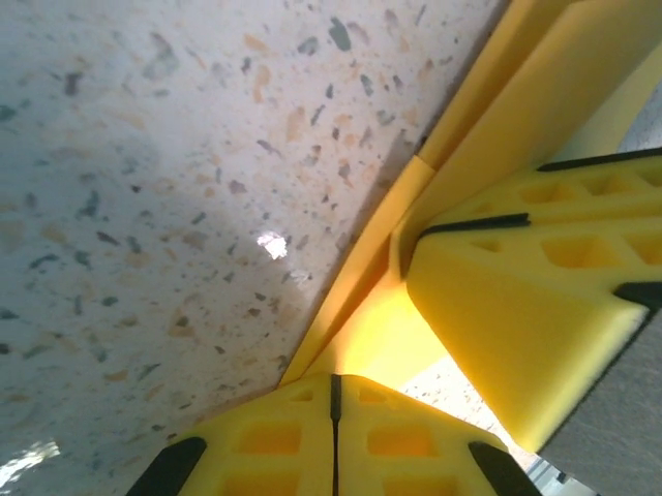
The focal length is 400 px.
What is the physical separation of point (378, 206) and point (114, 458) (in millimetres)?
65

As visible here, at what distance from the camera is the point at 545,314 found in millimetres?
61

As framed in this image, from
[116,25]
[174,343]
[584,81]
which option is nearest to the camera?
[116,25]

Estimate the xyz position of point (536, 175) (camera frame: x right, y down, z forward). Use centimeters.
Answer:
(4.8, -1.7, 9.4)

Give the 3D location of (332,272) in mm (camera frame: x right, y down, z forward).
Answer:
(0, 5, 81)

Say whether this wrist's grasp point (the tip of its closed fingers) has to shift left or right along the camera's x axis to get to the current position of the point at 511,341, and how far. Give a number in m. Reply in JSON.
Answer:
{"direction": "right", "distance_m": 0.029}

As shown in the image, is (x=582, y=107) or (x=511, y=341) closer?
(x=511, y=341)

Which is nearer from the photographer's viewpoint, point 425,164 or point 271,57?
point 271,57

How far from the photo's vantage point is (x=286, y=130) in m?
0.062

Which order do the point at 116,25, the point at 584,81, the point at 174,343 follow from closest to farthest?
the point at 116,25
the point at 174,343
the point at 584,81

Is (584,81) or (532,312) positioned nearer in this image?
(532,312)

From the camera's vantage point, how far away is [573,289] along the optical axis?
0.192 ft

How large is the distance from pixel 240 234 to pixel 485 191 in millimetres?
57

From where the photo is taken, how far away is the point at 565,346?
0.060 m

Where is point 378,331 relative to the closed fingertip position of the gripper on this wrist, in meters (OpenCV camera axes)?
(0.010, -0.014, 0.003)

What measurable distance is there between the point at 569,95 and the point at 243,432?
0.101m

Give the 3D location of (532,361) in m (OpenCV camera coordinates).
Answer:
(0.033, 0.019, 0.065)

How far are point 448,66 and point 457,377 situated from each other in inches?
4.09

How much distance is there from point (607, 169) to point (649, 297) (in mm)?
47

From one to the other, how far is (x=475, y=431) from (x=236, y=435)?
39 millimetres

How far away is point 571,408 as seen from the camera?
2.51 inches

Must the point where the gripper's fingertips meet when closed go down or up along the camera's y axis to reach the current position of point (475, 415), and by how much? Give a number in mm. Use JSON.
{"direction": "down", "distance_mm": 36}

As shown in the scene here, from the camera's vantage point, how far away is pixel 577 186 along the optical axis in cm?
8.6

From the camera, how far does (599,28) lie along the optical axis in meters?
0.089

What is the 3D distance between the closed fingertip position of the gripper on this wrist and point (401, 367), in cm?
2.6

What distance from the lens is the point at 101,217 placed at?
0.169 ft

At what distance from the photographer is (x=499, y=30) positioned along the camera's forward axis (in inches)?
3.10
